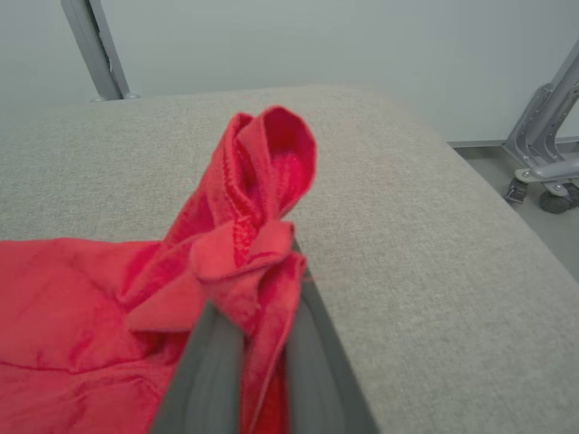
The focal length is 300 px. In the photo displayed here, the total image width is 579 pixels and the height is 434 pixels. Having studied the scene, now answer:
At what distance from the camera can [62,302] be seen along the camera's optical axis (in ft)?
0.455

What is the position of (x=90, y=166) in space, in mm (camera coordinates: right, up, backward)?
(-162, 41, -225)

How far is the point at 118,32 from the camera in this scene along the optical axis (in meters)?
0.492

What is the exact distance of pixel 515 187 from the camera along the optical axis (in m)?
0.685

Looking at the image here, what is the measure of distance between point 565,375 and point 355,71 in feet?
2.041

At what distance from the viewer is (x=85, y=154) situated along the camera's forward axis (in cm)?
23.8

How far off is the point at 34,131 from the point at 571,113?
3.477 ft

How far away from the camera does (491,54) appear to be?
25.70 inches

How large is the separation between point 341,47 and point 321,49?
0.138ft

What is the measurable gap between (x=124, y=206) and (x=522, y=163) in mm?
874

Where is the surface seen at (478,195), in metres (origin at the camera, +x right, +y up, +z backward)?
(0.148, 0.017, -0.239)

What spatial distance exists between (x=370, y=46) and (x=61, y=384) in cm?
68.9

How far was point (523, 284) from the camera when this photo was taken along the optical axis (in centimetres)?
18.1

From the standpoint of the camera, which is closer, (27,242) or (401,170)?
(27,242)

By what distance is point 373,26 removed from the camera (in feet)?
1.871

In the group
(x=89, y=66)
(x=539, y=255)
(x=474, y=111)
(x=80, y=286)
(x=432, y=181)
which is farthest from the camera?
(x=474, y=111)

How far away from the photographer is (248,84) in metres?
0.606

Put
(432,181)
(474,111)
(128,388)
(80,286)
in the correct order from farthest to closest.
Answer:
(474,111) → (432,181) → (80,286) → (128,388)

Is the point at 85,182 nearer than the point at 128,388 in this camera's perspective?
No

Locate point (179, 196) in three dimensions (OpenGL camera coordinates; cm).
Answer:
(-8.0, 1.5, -20.8)

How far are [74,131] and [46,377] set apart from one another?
9.45 inches

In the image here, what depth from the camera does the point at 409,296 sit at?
17.1 cm

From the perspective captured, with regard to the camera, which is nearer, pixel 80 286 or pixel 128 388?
pixel 128 388
